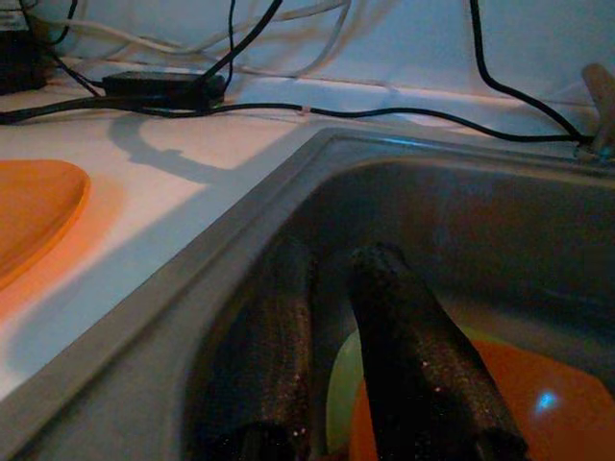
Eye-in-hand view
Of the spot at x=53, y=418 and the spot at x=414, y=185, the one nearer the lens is the spot at x=53, y=418.
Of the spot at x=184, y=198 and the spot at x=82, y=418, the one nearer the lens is the spot at x=82, y=418.
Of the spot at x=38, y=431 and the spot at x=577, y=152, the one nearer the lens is the spot at x=38, y=431.
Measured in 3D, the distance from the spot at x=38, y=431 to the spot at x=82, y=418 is 0.4 inches.
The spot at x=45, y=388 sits 4.8 inches from the camera.
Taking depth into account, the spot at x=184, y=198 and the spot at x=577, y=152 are 13.8 inches apart.
